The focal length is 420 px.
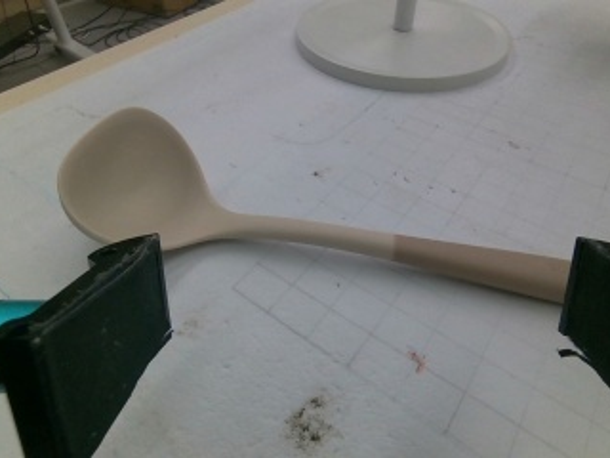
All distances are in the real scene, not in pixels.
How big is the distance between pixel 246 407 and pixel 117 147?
15.0 centimetres

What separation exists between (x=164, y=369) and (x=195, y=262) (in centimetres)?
6.0

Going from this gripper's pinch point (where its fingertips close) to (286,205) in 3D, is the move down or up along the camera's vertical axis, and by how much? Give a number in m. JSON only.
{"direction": "up", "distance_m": 0.022}

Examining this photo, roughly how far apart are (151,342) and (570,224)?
245mm

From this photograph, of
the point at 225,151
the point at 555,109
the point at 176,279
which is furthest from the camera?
the point at 555,109

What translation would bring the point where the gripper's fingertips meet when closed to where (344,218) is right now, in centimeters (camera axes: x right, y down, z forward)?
(0.9, -1.4, 13.4)

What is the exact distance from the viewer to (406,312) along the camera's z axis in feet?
0.66

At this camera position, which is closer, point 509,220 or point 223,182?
point 509,220

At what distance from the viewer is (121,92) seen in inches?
13.83

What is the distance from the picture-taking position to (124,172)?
232 mm

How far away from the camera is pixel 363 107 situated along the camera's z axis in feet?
1.08

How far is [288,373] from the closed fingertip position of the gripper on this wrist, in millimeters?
93

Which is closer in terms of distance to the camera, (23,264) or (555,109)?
(23,264)

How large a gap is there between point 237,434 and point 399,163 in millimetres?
194

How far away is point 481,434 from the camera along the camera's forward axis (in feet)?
0.54

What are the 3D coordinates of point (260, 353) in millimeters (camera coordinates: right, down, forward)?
(-20, 57, 190)

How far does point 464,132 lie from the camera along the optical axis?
0.994 feet

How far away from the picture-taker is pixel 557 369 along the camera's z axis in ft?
0.59

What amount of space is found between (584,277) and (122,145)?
0.724 feet

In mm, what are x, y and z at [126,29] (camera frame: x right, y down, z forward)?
(-839, -941, 1977)

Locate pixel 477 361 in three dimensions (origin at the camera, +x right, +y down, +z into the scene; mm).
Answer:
(78, 60, 184)

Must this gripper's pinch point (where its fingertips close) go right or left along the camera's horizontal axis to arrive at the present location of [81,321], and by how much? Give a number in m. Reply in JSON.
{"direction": "left", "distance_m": 0.048}

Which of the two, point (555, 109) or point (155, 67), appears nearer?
point (555, 109)

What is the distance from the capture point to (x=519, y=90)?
0.34m

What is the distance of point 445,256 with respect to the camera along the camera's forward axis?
0.678ft

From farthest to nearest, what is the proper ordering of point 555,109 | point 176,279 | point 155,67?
point 155,67, point 555,109, point 176,279

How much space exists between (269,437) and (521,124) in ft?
0.93
